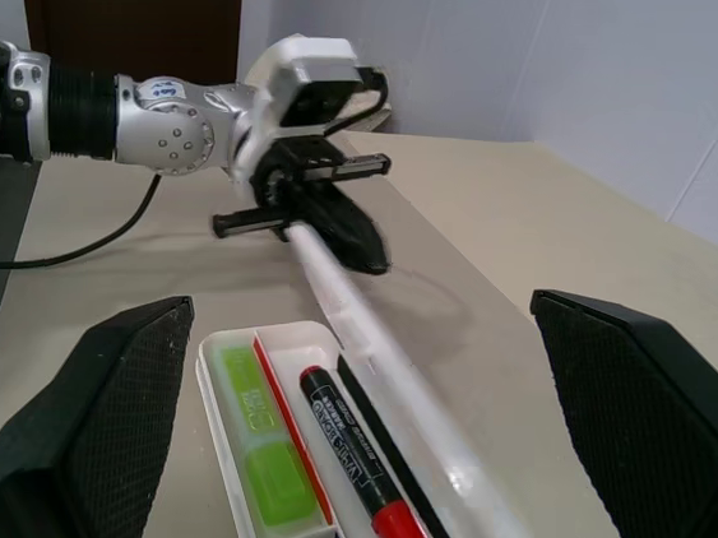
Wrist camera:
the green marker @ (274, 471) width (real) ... 2.5 cm
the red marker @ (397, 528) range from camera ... 22.2 cm
